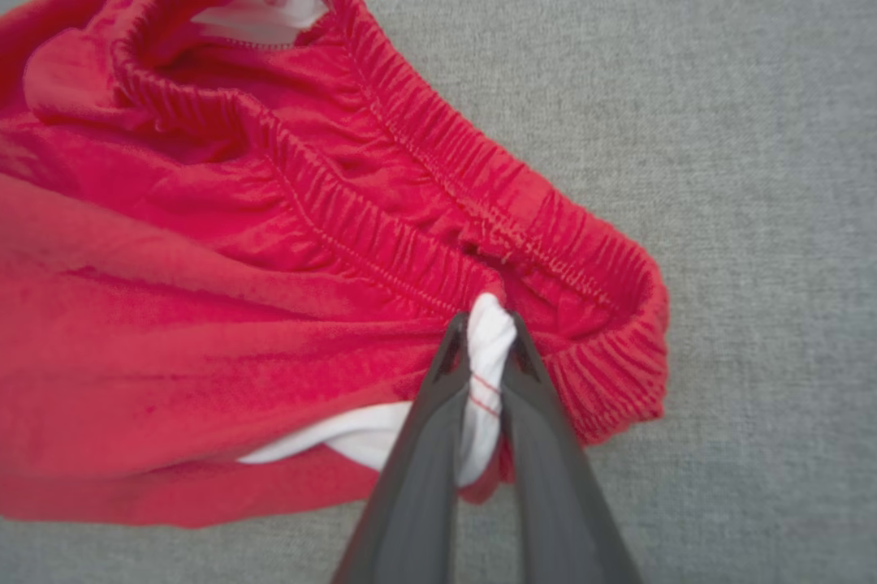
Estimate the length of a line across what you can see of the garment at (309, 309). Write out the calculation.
Physical size ~ 14.2 cm
Edge pixels: (309, 28), (309, 508)
Size in the image = 508 - 28 = 480 px
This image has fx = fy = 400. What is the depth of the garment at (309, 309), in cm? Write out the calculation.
Depth = focal length * physical size / size in the image = 400 * 14.2 / 480 = 11.8 cm
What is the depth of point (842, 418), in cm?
8.2
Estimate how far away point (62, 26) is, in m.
0.144
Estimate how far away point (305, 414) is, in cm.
9.6
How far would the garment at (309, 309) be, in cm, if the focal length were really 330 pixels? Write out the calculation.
Depth = focal length * physical size / size in the image = 330 * 14.2 / 480 = 9.8 cm
